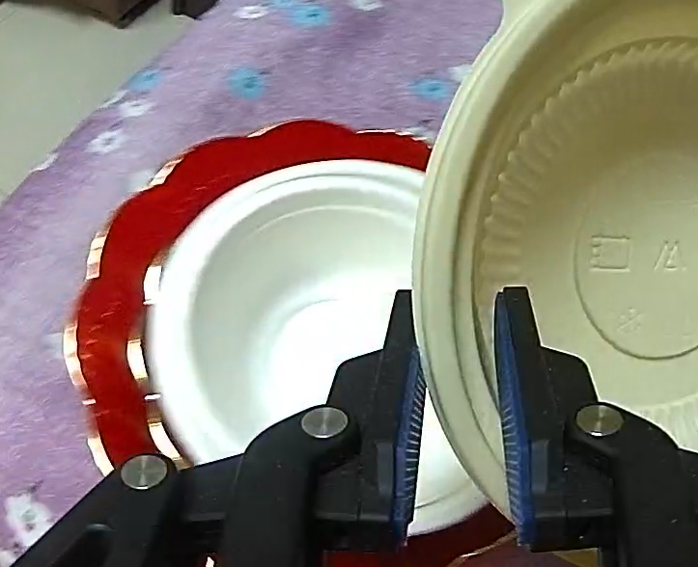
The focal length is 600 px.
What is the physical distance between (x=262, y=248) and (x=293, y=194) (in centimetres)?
2.4

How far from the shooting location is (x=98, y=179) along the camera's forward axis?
0.937 ft

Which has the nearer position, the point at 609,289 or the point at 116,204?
the point at 609,289

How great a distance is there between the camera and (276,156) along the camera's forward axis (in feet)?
0.855

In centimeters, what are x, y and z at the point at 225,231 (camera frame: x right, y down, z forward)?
(-4.6, -1.8, 21.7)

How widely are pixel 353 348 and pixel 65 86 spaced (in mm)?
1347

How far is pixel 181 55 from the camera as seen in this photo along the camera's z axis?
0.335 meters

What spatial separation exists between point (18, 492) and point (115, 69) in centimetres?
133.8

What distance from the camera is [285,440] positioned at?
82 millimetres

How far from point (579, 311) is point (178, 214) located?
0.559 ft

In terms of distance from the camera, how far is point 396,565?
0.185 metres

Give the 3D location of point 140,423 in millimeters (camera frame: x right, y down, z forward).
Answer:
(-77, 54, 207)

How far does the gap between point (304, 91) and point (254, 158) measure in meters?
0.094

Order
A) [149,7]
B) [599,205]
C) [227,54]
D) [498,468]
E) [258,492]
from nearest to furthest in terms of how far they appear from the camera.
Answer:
[258,492]
[498,468]
[599,205]
[227,54]
[149,7]

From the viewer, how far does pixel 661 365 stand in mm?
144

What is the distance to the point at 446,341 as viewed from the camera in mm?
102

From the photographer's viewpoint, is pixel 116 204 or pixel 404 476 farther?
pixel 116 204

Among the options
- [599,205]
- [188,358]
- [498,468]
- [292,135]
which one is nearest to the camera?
[498,468]

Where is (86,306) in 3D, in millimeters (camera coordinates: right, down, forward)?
(-102, 13, 217)

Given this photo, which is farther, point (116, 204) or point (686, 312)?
point (116, 204)

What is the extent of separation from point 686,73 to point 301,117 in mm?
234

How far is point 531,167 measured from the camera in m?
0.130

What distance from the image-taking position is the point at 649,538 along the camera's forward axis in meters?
0.057
